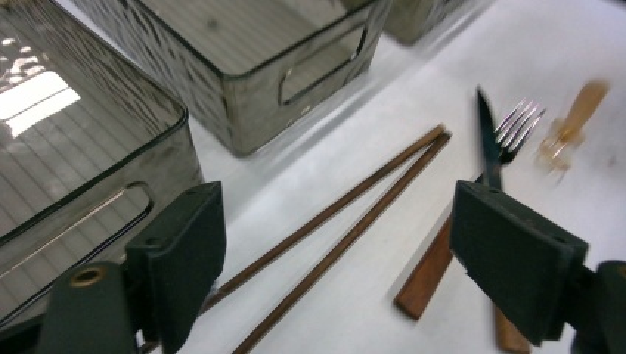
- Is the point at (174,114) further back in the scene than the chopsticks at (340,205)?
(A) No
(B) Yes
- A
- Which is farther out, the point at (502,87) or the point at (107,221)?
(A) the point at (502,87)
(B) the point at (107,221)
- A
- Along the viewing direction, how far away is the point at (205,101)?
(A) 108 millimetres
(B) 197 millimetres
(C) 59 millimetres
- B
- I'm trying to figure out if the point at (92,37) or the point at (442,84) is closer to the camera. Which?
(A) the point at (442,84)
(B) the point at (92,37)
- B
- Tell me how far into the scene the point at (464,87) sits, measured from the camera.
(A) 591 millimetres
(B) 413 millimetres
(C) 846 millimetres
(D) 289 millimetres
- D
